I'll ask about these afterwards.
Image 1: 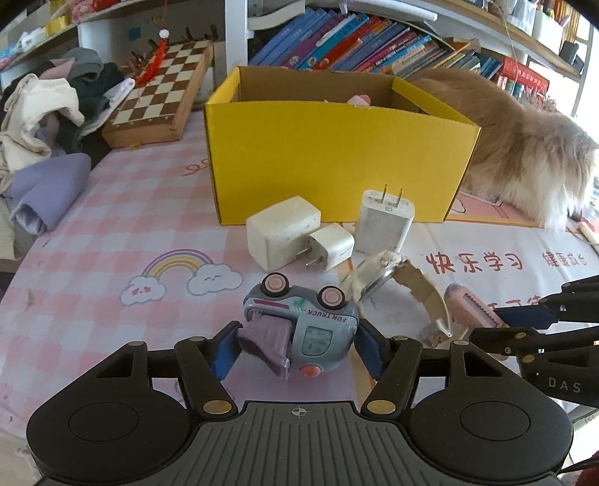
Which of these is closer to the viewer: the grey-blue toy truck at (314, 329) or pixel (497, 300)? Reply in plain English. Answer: Comparing how far the grey-blue toy truck at (314, 329) and pixel (497, 300) are from the camera, the nearer is the grey-blue toy truck at (314, 329).
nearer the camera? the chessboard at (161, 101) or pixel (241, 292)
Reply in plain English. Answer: Looking at the chessboard at (161, 101) and pixel (241, 292), what sits nearer the lens is pixel (241, 292).
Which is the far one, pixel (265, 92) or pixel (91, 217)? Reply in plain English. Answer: When pixel (265, 92) and pixel (91, 217) are compared by camera distance, the farther is pixel (265, 92).
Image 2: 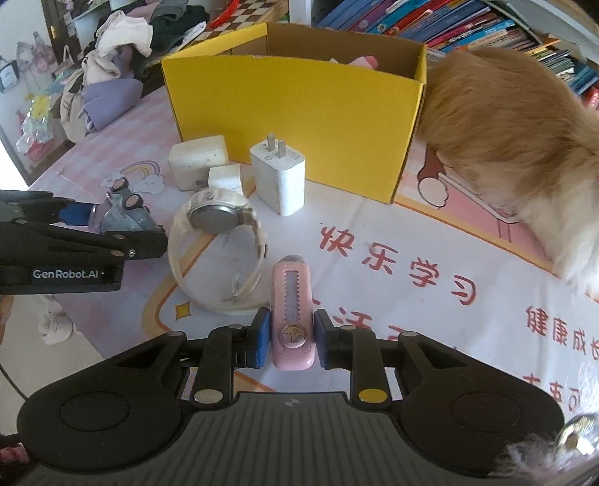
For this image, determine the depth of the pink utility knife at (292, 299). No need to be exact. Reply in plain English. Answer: From the viewpoint of this photo, the pink utility knife at (292, 299) is 147 mm away.
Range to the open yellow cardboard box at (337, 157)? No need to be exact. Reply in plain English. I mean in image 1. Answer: From the lens, the open yellow cardboard box at (337, 157) is about 215 mm away.
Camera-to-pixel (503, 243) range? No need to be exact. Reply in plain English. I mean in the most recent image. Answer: The distance between the lens and pixel (503, 243) is 212 mm.
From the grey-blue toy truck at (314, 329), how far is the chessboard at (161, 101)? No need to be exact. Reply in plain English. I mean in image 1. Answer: The grey-blue toy truck at (314, 329) and the chessboard at (161, 101) are 449 mm apart.
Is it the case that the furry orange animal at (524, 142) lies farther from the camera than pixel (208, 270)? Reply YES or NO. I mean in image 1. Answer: YES
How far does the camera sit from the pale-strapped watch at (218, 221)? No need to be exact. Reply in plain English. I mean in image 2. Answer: Looking through the camera, the pale-strapped watch at (218, 221) is about 204 mm away.
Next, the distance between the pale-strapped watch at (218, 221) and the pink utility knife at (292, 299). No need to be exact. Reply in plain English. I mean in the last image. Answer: Measured point to point, the pale-strapped watch at (218, 221) and the pink utility knife at (292, 299) are 92 mm apart.
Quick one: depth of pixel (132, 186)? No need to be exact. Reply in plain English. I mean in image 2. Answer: The estimated depth of pixel (132, 186) from the camera is 270 mm.
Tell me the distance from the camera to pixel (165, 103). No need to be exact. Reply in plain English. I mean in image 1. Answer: From where the picture was taken, pixel (165, 103) is about 367 mm away.
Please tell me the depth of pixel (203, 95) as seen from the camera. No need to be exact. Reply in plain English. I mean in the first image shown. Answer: In camera coordinates, pixel (203, 95) has a depth of 536 mm.
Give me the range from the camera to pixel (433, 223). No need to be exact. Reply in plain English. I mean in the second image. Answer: The depth at pixel (433, 223) is 228 mm.
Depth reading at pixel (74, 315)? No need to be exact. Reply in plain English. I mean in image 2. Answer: Pixel (74, 315) lies at roughly 180 mm from the camera.
